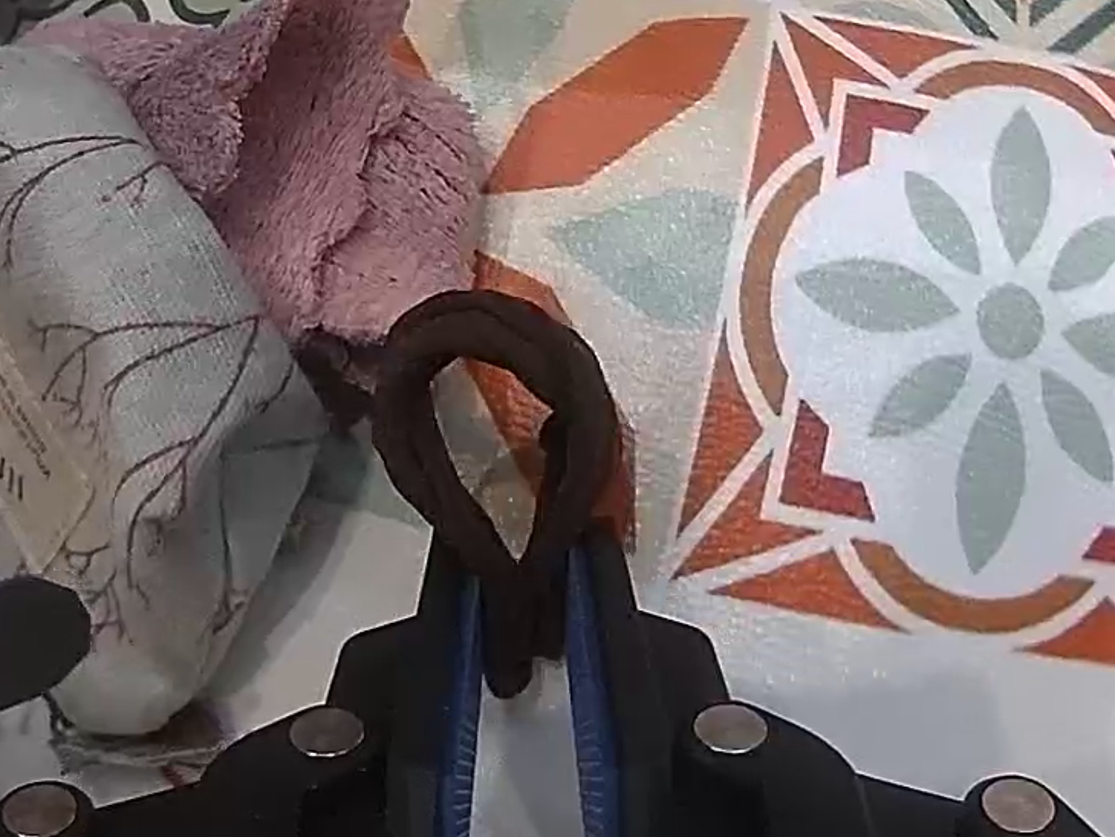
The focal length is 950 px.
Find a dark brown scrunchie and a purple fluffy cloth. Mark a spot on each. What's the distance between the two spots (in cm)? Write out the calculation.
Dark brown scrunchie: pixel (493, 329), depth ~ 10.7 cm
Purple fluffy cloth: pixel (332, 164), depth ~ 13.4 cm
Offset across the image ~ 3.3 cm
Depth offset = 13.4 - 10.7 = 2.7 cm
Distance = sqrt(offset across the image**2 + depth offset**2) = sqrt(3.3**2 + 2.7**2) = 4.3 cm
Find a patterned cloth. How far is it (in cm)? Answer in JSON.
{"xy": [1114, 156], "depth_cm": 13.3}
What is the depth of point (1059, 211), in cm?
13.3
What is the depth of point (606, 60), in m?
0.16
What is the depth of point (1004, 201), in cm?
13.5
